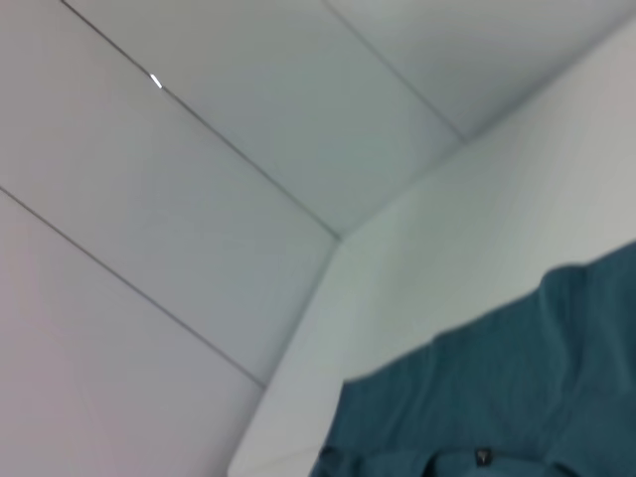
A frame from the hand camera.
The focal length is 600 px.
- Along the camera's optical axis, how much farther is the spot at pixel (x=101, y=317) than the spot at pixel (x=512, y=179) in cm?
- I'd say 21 cm.
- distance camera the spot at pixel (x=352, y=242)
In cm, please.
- 138 cm.
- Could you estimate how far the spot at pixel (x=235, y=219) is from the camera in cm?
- Its depth is about 129 cm.
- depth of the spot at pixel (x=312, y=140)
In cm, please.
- 125 cm, roughly.
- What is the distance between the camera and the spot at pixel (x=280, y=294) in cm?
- Close to 129 cm.
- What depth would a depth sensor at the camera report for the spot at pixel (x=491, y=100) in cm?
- 104 cm or so.
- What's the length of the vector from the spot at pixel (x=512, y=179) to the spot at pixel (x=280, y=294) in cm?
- Just about 60 cm.
